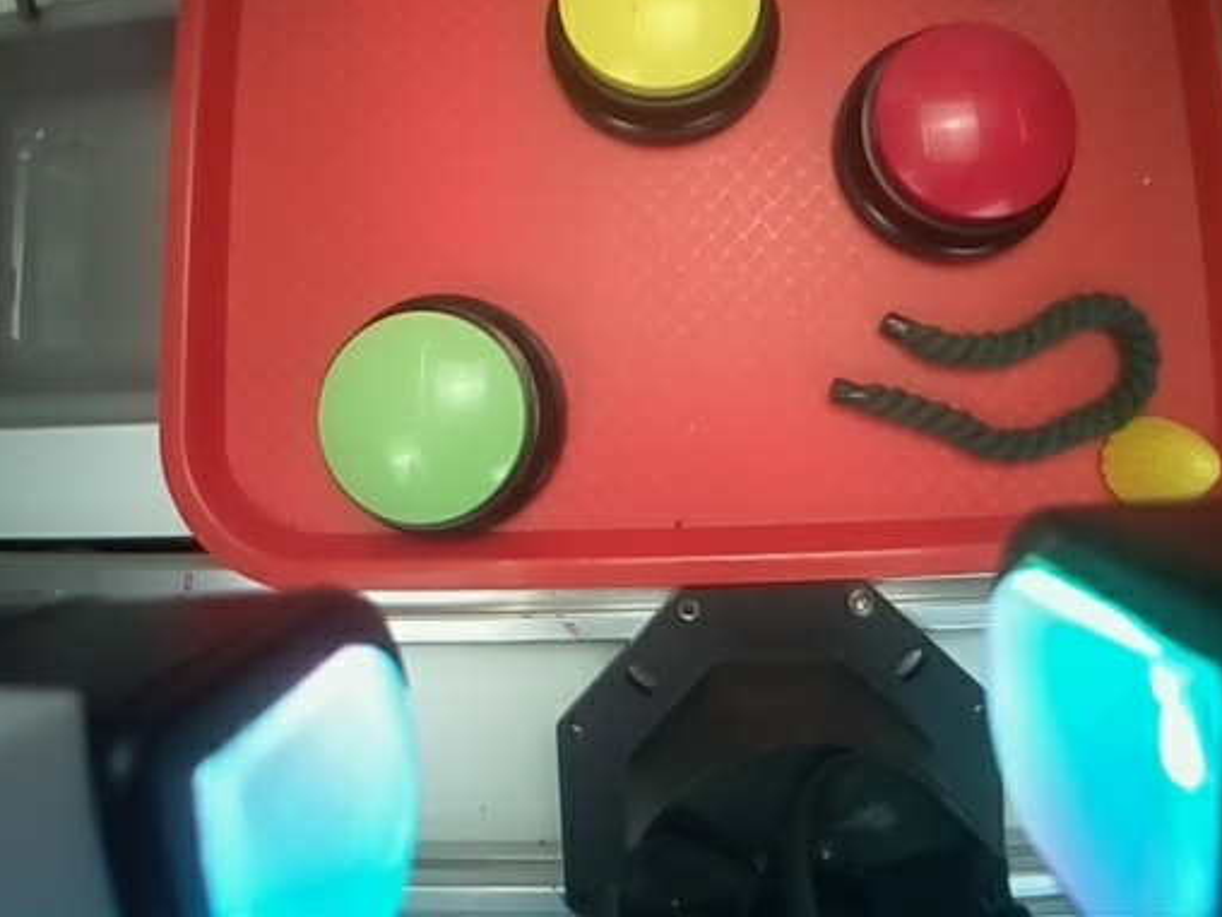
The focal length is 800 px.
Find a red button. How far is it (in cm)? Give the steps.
Location: (965, 128)
Edge pixels: (862, 127), (1076, 127)
Apparent span = 1076 − 862 = 214 px
True span ≈ 7.3 cm
Depth = focal length × true span ÷ apparent span = 800 × 7.3 ÷ 214 = 27.3 cm
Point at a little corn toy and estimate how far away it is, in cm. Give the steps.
Location: (1158, 460)
Edge pixels: (1102, 458), (1220, 458)
Apparent span = 1220 − 1102 = 118 px
True span ≈ 3.8 cm
Depth = focal length × true span ÷ apparent span = 800 × 3.8 ÷ 118 = 25.8 cm
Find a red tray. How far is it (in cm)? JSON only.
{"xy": [703, 277], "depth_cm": 29.0}
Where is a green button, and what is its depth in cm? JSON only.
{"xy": [429, 415], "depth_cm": 23.9}
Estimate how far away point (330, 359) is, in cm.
28.1
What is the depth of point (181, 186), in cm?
27.3
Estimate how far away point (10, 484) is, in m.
0.277
